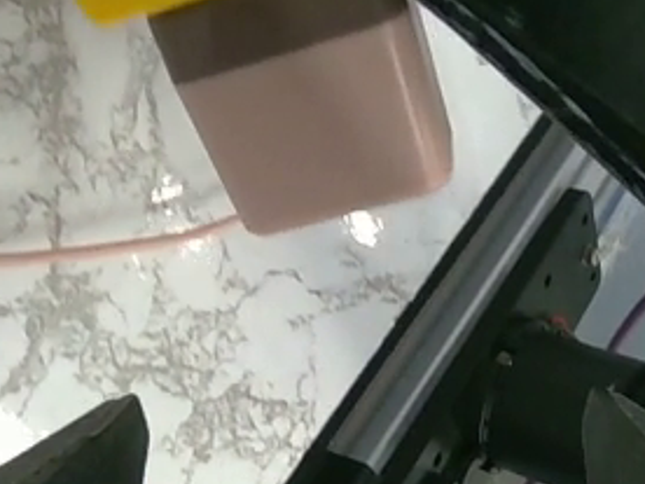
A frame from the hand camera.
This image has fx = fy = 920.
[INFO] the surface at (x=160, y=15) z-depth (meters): 0.148
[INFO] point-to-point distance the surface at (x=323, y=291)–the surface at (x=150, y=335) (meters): 0.072
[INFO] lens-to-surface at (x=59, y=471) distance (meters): 0.110
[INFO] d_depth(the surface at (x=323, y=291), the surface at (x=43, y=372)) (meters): 0.080
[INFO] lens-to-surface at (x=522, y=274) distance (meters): 0.387
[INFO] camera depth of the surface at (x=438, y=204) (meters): 0.336
